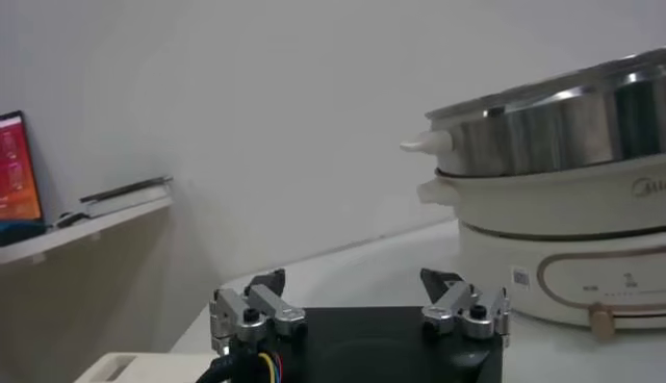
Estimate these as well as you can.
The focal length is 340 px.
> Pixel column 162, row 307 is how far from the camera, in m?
Roughly 0.748 metres from the viewpoint.
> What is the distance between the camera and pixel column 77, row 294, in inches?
That's 29.2 inches.
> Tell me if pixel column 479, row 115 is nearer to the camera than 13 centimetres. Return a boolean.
False
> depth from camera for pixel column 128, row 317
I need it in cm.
75.1 centimetres from the camera.
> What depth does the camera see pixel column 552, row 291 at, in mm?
I'd say 285 millimetres.
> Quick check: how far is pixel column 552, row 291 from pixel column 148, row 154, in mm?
The distance is about 717 millimetres.
